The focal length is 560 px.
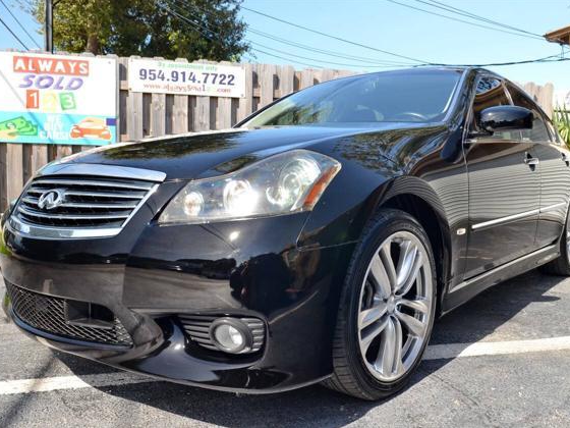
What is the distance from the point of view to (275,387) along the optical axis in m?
1.89

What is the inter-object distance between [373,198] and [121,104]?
5.13 meters

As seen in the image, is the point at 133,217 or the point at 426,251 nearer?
the point at 133,217

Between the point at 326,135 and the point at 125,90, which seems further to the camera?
the point at 125,90

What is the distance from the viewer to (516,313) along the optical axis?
3637 millimetres

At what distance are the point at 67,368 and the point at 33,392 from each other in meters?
0.28

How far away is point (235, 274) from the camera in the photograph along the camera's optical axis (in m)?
1.82

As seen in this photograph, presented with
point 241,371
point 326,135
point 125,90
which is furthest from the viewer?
point 125,90

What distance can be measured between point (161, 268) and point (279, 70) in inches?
215

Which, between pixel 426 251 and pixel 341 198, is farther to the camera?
pixel 426 251

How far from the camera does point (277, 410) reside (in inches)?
87.1

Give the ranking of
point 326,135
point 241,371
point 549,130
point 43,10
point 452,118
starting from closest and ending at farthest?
point 241,371, point 326,135, point 452,118, point 549,130, point 43,10

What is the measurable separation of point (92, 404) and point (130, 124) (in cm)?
478

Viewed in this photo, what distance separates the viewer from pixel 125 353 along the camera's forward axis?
1960mm

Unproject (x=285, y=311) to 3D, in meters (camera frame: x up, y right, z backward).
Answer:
(-0.33, 0.00, -1.86)

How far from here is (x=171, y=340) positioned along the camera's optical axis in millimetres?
1920

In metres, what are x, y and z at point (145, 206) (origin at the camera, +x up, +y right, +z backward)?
(0.03, -0.49, -1.95)

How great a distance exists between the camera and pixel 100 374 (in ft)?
8.47

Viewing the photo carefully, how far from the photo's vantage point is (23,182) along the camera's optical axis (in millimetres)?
6490

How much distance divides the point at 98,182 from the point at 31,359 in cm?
123

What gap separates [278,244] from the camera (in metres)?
1.86

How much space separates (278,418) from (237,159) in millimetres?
1002

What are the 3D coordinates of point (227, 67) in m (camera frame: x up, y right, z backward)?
(1.77, -0.70, -6.78)
